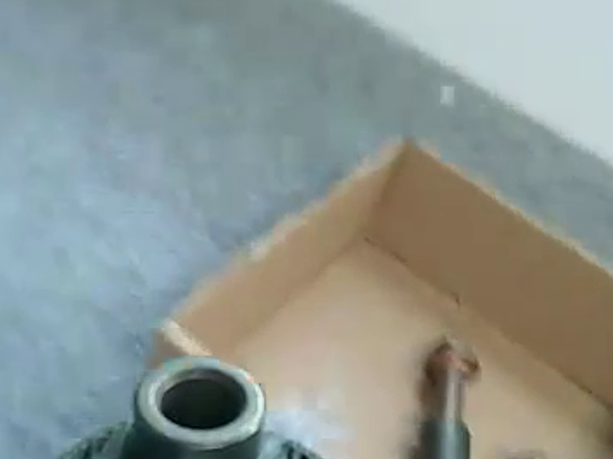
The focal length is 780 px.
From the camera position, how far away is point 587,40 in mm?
434

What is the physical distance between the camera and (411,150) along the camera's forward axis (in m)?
0.317

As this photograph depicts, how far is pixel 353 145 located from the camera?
400mm

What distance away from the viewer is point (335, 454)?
0.846 feet

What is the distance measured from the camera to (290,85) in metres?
0.423

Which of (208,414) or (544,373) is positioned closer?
(208,414)

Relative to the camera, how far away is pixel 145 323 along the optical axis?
279 millimetres

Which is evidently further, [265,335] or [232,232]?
[232,232]

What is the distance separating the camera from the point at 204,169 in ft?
1.160

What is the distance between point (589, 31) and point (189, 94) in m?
0.211

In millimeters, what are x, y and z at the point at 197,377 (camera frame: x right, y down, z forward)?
(-16, 22, 114)

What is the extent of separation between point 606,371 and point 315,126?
18.1 cm

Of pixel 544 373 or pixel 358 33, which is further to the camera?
pixel 358 33

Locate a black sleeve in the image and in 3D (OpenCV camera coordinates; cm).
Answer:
[197, 406], at (-1.7, 2.7, 11.6)

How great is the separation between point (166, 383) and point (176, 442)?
11mm

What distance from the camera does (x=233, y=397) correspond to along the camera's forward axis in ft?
0.373

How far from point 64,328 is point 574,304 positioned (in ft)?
0.621

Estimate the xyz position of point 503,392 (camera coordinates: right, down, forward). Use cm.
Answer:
(7.5, 6.3, 30.2)
